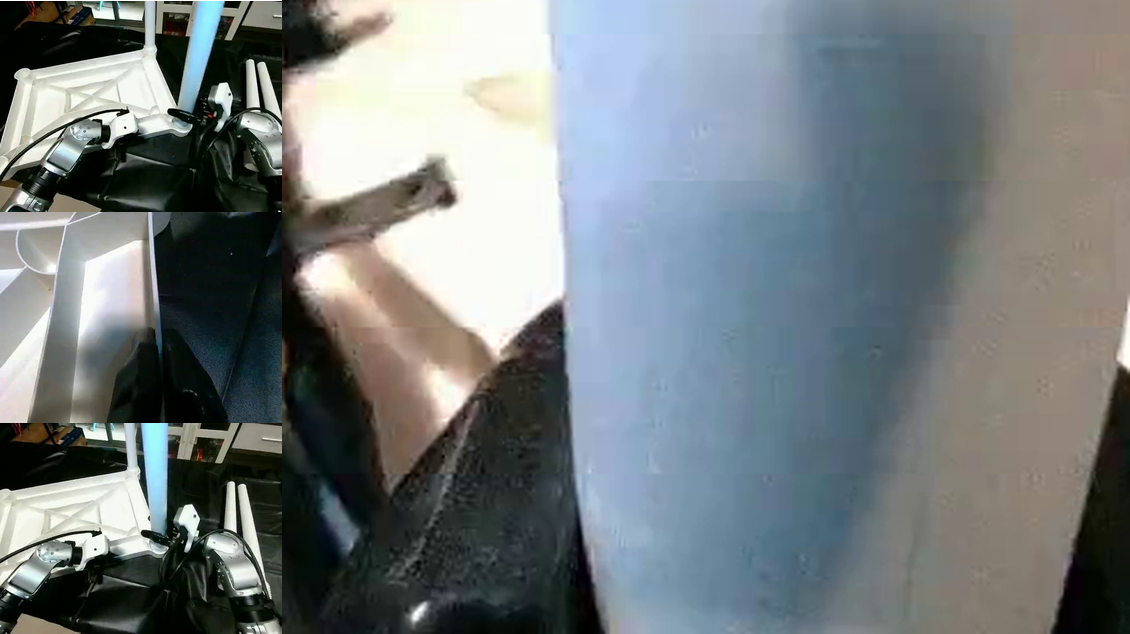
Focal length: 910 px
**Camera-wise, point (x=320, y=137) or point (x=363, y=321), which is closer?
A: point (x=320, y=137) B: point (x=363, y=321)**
B: point (x=363, y=321)

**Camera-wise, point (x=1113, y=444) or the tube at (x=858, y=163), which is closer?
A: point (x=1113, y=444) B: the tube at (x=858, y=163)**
B: the tube at (x=858, y=163)

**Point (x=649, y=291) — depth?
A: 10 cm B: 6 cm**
B: 6 cm

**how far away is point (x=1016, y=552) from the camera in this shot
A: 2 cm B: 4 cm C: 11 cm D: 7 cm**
D: 7 cm

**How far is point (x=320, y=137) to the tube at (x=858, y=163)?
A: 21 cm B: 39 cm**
B: 39 cm

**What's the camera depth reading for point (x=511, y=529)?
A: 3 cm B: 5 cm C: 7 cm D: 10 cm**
C: 7 cm

